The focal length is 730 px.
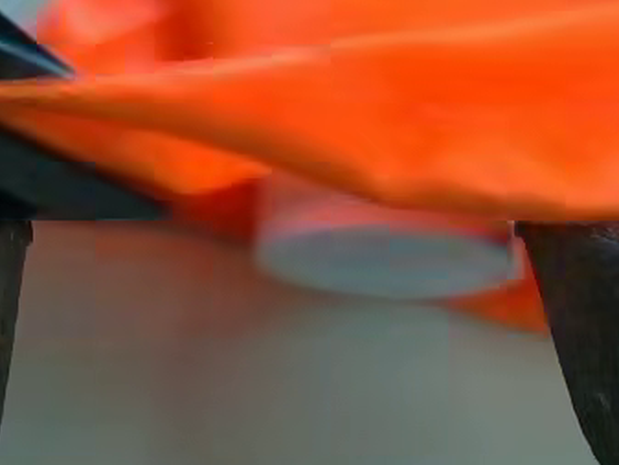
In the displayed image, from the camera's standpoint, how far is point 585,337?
86 mm

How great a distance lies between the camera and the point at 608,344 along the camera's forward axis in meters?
0.08

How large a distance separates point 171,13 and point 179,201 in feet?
0.14

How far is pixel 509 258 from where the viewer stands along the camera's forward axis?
0.328ft

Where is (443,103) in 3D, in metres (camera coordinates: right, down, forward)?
(0.015, -0.015, 0.085)

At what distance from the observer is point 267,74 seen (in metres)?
0.08

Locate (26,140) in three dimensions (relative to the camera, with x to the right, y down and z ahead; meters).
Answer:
(-0.040, -0.013, 0.097)

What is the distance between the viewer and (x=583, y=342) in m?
0.09

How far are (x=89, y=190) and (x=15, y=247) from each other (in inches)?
0.54

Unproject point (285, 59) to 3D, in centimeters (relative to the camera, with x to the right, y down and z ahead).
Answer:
(-0.3, -1.9, 7.9)

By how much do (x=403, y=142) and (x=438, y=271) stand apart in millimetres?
35

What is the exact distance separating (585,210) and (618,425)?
2.3 cm

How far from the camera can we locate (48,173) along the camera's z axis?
99 millimetres

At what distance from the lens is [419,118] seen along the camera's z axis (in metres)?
0.08

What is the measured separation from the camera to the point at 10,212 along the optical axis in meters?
0.10

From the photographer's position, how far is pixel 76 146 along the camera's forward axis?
0.10 meters
